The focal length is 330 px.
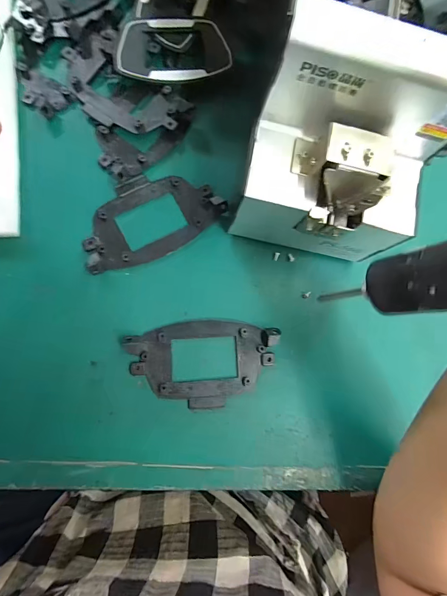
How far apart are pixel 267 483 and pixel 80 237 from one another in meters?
0.25

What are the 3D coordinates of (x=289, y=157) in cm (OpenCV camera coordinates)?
(4.4, -9.5, 22.2)

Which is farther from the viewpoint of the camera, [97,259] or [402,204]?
[97,259]

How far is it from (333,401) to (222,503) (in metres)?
0.18

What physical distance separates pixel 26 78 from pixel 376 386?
15.90 inches

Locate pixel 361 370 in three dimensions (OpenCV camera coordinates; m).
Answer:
(0.121, 0.063, 0.290)

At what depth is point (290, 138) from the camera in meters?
0.22

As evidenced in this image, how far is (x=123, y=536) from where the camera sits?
335 mm

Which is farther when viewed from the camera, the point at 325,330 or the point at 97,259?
the point at 325,330

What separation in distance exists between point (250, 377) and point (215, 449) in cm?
7.1

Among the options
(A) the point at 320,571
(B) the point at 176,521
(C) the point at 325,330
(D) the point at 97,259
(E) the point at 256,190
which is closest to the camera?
(E) the point at 256,190

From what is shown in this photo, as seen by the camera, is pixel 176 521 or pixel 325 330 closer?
pixel 325 330

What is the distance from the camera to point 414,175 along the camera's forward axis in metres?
0.24

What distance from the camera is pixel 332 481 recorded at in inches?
10.82

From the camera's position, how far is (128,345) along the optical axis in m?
0.26

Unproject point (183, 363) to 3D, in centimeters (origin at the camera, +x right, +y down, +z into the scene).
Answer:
(-3.3, 5.4, 27.4)

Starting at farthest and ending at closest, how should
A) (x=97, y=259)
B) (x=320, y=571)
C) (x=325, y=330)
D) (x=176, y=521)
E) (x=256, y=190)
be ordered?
(x=320, y=571) > (x=176, y=521) > (x=325, y=330) > (x=97, y=259) > (x=256, y=190)

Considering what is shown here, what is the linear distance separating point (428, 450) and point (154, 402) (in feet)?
0.68

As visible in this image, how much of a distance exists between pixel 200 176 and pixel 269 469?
0.26 m

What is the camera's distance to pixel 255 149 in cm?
22.1

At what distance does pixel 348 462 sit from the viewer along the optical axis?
0.28 m

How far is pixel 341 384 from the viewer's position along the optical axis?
0.955ft

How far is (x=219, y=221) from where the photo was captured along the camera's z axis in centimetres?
29.3
